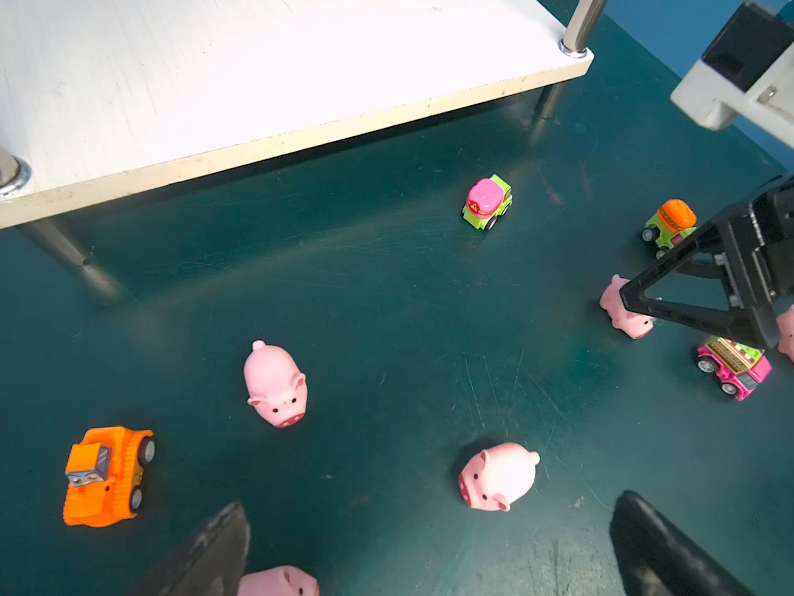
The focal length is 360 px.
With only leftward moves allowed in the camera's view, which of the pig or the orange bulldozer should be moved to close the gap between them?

The pig.

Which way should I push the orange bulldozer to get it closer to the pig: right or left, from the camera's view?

Right.

